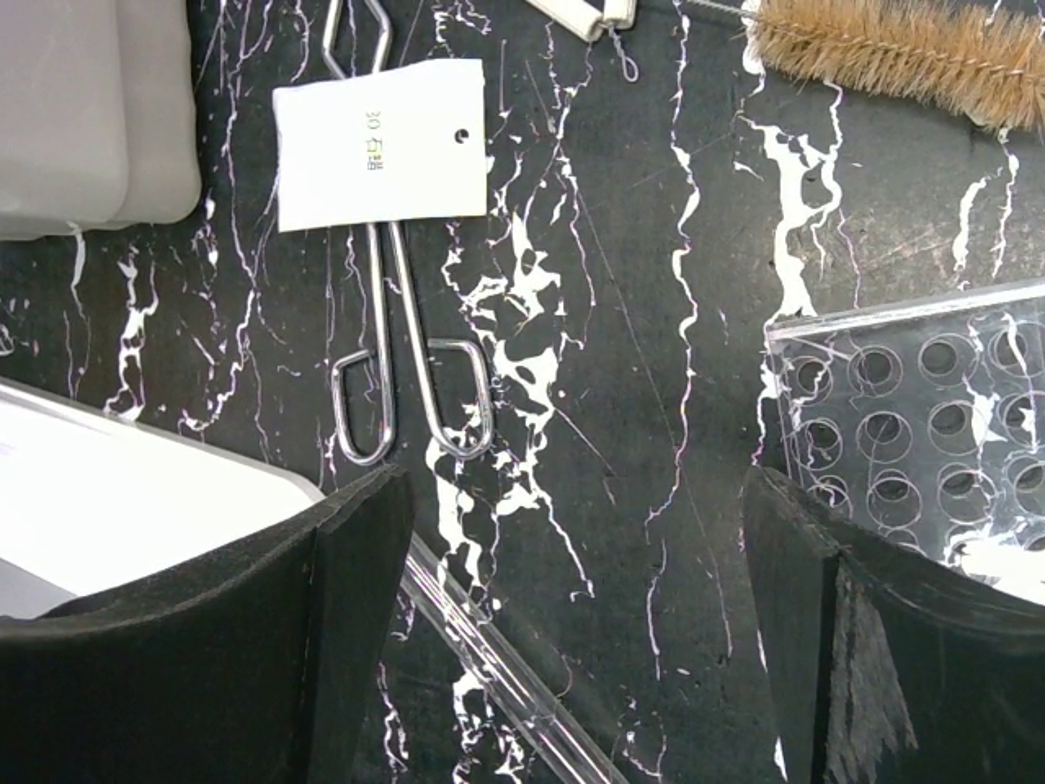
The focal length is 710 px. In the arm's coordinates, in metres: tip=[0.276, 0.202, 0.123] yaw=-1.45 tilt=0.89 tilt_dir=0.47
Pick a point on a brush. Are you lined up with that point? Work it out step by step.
Brush: pixel (962, 57)
Where the gripper would land, going straight down: (703, 431)
Error right in the picture ≈ 0.080 m
Error up in the picture ≈ 0.110 m
Picture right, in the arm's axes = (cos(yaw), sin(yaw)) = (cos(-1.45), sin(-1.45)) = (0.121, -0.993)
Picture up, in the arm's axes = (-sin(yaw), cos(yaw)) = (0.993, 0.121)
Move = error right × picture right + error up × picture up = 0.080 × (0.121, -0.993) + 0.110 × (0.993, 0.121) = (0.119, -0.066) m
Target = tip + move = (0.276, 0.202) + (0.119, -0.066) = (0.395, 0.136) m
Length of the move = √(0.119² + (-0.066)²) = 0.136 m
Lined up (within 0.02 m)? 0.136 ≥ 0.02, so no
